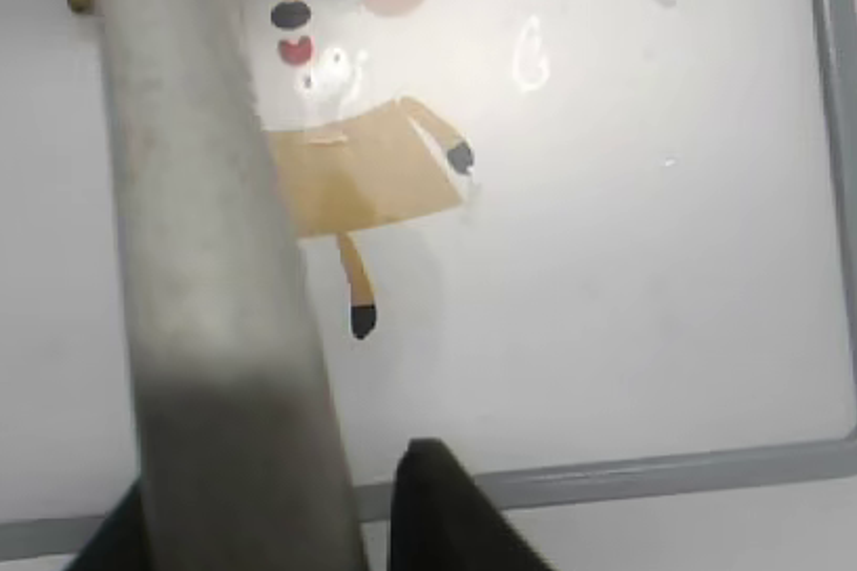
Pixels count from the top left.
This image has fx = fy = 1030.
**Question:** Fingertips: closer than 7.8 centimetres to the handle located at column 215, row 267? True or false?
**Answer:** True

